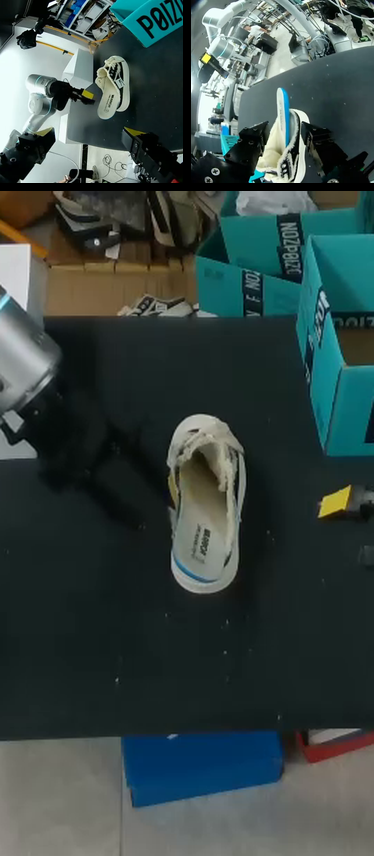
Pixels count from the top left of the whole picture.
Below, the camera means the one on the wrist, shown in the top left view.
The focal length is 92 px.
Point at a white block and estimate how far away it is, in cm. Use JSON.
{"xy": [80, 65], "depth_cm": 59.3}
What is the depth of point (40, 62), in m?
1.64
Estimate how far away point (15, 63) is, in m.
1.34
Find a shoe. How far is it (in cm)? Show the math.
Position in the image: (114, 87)
Edge pixels: (99, 87), (129, 87)
Apparent size = 129 - 99 = 30 px
True size ≈ 11.6 cm
Distance = focal length · true size / apparent size = 92 · 11.6 / 30 = 35.6 cm
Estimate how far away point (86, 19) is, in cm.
158.1
